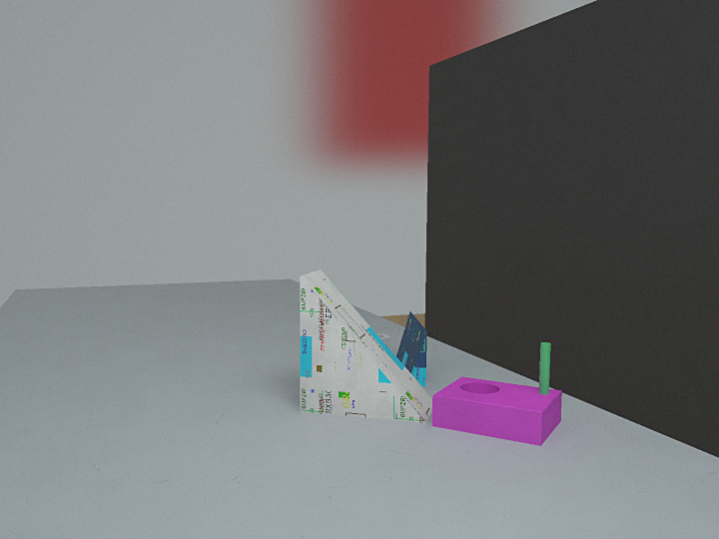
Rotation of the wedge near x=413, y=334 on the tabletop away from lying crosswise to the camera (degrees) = 86 degrees
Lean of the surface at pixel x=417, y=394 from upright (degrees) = 43 degrees
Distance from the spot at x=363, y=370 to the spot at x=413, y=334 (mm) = 149 mm
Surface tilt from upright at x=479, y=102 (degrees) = 0 degrees
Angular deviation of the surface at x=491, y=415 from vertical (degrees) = 0 degrees
